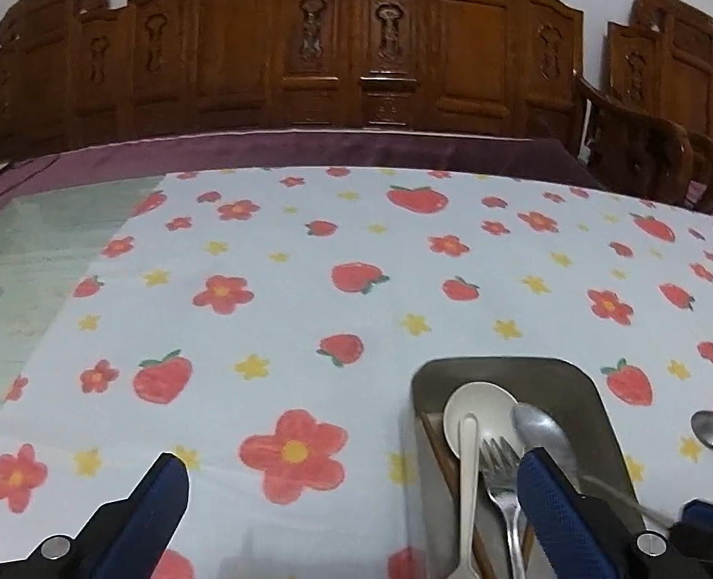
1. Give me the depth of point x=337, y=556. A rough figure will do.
Approximately 21 centimetres.
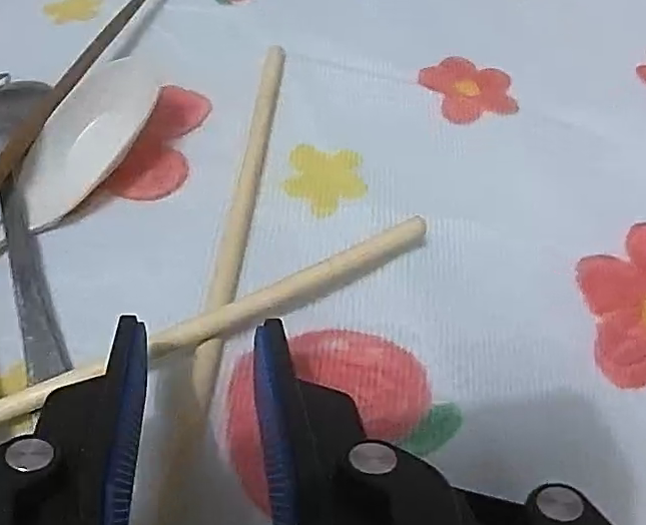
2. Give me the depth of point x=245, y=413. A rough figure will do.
Approximately 14 centimetres.
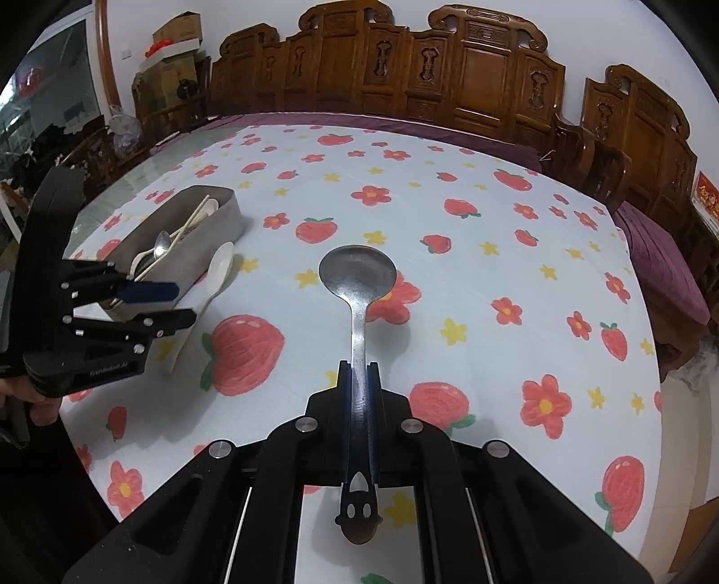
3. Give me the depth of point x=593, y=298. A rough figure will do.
Approximately 25 centimetres.
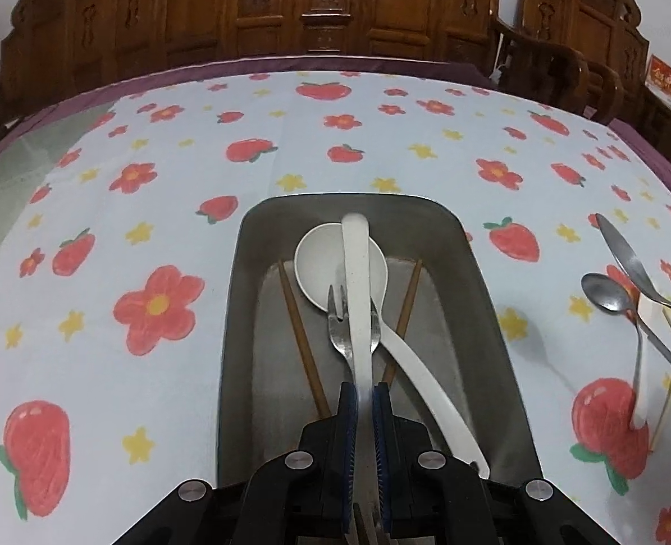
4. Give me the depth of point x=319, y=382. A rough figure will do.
Approximately 18 centimetres.
